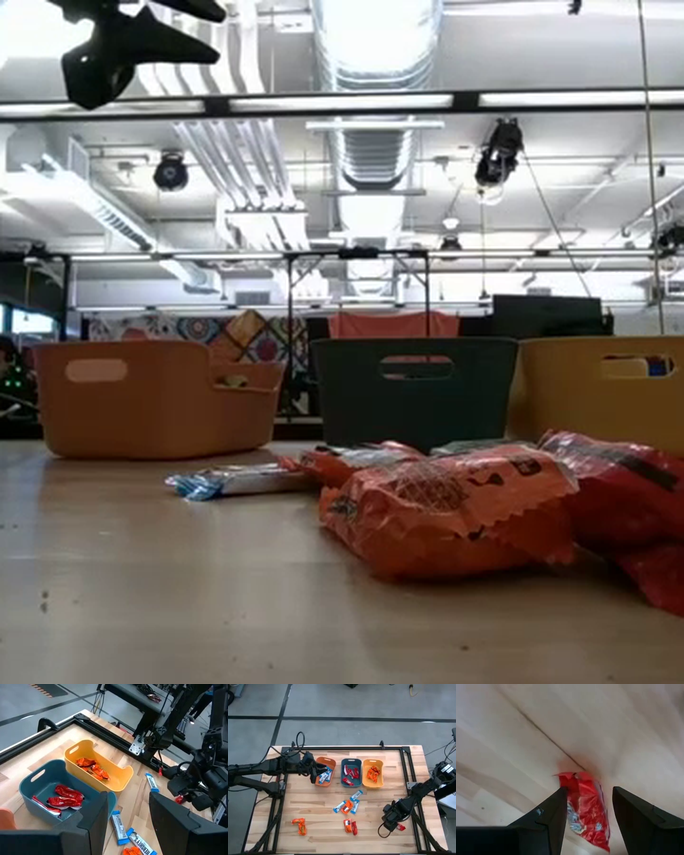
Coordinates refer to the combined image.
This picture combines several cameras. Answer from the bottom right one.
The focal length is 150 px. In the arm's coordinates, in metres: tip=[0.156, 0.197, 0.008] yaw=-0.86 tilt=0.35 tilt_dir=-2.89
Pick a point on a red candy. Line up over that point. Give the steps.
Red candy: at (587, 808)
Where the gripper would land: (594, 795)
Offset right in the image ~ -0.004 m
Offset up in the image ~ -0.006 m
Image right, in the arm's axes = (cos(yaw), sin(yaw)) = (cos(-0.86), sin(-0.86)) = (0.652, -0.758)
Image up, in the arm's axes = (-sin(yaw), cos(yaw)) = (0.758, 0.652)
Move = offset right * image right + offset up * image up = -0.004 * (0.652, -0.758) + (-0.006) * (0.758, 0.652) = (-0.007, -0.001) m
Target = tip + move = (0.156, 0.197) + (-0.007, -0.001) = (0.149, 0.196) m
Distance to move = sqrt((-0.007)**2 + (-0.001)**2) = 0.007 m
Lined up before the move (within 0.02 m)? 0.007 < 0.02, so yes
